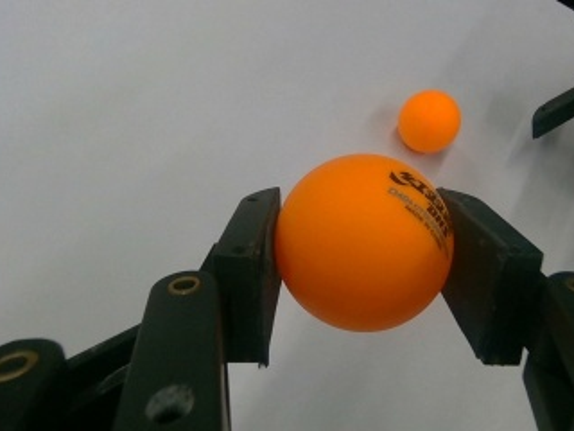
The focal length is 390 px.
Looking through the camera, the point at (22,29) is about 24.9 cm away.
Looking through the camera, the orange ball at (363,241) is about 7.8 cm away.
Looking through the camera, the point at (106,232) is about 20.7 cm away.
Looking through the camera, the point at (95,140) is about 22.7 cm away.
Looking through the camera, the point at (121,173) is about 22.1 cm away.
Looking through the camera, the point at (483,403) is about 20.1 cm away.
